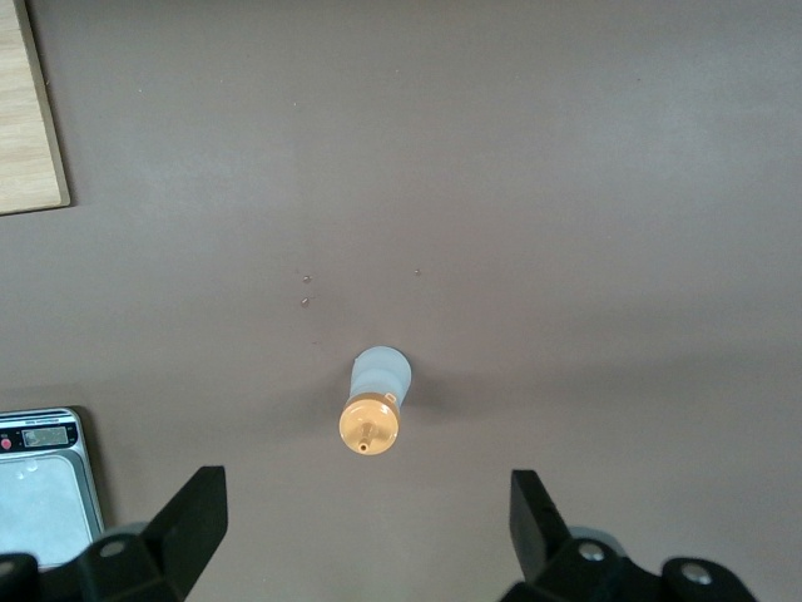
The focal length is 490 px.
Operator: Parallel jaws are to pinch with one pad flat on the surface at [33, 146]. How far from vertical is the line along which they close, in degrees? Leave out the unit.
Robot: 1
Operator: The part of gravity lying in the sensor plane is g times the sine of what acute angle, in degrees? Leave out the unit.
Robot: 10
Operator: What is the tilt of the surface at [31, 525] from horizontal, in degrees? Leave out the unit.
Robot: 1
